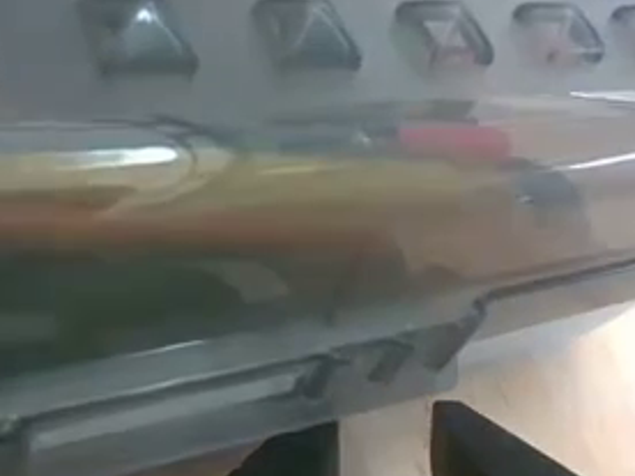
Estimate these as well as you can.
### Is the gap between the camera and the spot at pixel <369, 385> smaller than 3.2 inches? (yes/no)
no

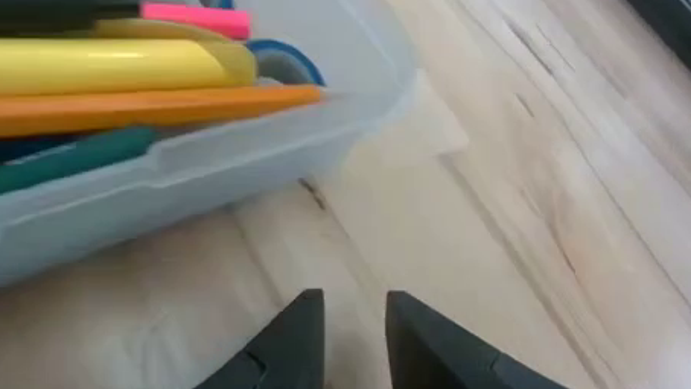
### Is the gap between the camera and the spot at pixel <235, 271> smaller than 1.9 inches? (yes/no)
no

